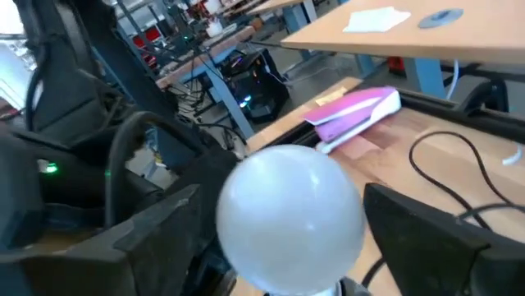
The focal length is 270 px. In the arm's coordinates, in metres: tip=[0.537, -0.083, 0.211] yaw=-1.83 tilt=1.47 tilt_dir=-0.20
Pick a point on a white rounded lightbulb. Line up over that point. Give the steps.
White rounded lightbulb: pixel (292, 215)
Where the gripper would land: below the image
Gap right in the image ≈ 0.003 m
Gap up in the image ≈ -0.019 m, ignoring height (the point only appears above the landing spot because of the viewpoint)
Image right, in the arm's axes = (cos(yaw), sin(yaw)) = (cos(-1.83), sin(-1.83)) = (-0.256, -0.967)
Image up, in the arm's axes = (-sin(yaw), cos(yaw)) = (0.967, -0.256)
Move = gap right × image right + gap up × image up = 0.003 × (-0.256, -0.967) + (-0.019) × (0.967, -0.256) = (-0.019, 0.002) m
Target = tip + move = (0.537, -0.083) + (-0.019, 0.002) = (0.518, -0.081) m
Distance to move = √((-0.019)² + 0.002²) = 0.019 m
Lined up already (within 0.02 m)? 0.019 < 0.02, so yes
